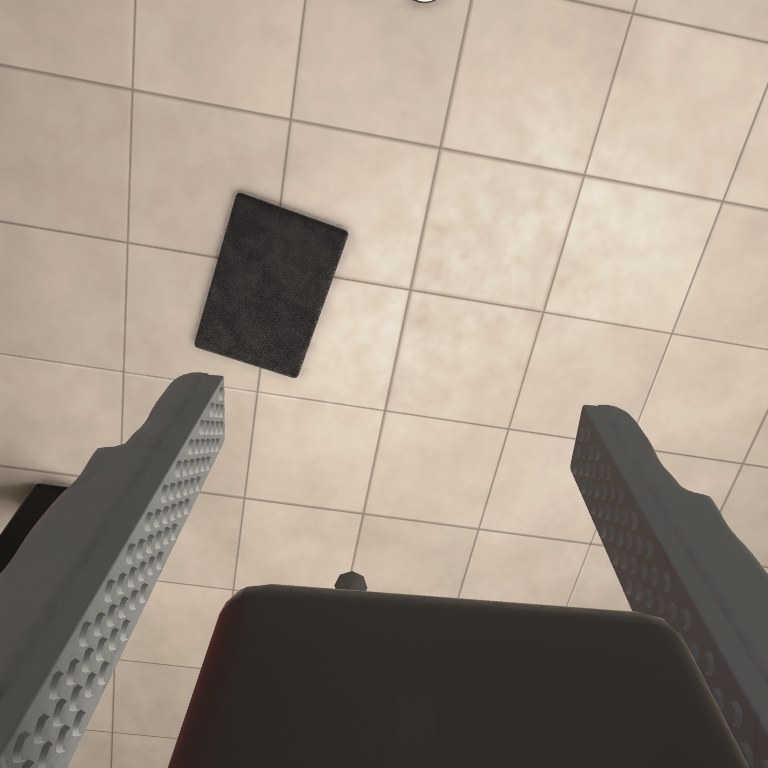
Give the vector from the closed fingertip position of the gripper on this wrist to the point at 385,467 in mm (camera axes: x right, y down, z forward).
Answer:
(0, 195, 1616)

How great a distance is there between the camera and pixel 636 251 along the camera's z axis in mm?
1561

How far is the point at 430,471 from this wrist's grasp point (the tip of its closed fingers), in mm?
1642

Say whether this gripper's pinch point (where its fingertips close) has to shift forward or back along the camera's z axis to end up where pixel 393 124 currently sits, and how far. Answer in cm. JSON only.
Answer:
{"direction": "forward", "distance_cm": 126.3}

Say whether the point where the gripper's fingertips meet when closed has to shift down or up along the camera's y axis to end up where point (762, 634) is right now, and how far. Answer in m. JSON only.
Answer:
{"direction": "down", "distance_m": 0.024}

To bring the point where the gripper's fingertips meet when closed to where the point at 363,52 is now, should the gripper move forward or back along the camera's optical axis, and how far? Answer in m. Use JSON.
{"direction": "forward", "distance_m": 1.204}

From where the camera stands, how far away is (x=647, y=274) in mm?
1584

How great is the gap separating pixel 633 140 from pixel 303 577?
4.297 ft

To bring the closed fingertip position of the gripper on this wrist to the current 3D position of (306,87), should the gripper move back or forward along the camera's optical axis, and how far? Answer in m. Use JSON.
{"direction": "forward", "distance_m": 1.228}

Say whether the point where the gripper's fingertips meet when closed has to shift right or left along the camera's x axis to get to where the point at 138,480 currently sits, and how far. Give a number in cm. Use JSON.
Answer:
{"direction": "left", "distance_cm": 4.4}

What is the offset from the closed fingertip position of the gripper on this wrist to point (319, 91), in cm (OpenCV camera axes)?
(-12.7, -56.8, 123.2)

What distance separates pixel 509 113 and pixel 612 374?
63.6 cm

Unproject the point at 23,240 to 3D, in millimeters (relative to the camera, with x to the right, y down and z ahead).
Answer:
(-744, -296, 1510)

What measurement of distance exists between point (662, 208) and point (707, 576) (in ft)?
5.121

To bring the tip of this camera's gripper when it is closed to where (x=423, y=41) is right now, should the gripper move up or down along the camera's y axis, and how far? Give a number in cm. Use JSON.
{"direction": "up", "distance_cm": 64.9}

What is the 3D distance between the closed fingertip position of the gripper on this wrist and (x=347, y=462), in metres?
1.619

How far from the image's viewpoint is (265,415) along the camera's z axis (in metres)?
1.710

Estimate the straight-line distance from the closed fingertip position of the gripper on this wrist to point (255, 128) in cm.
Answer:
138.0

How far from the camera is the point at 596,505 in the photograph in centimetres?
14.7

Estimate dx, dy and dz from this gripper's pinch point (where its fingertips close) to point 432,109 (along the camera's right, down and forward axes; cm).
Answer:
(9.0, -54.2, 125.3)
